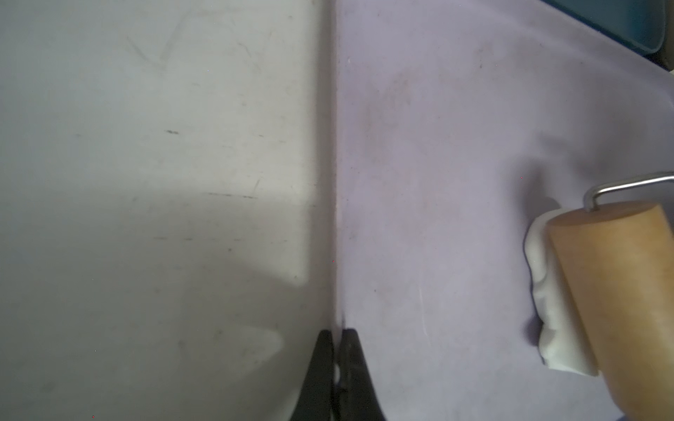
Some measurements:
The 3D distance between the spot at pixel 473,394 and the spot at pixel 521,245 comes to 0.08 m.
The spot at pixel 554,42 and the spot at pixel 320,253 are 0.19 m apart.
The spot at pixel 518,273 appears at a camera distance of 0.13 m.
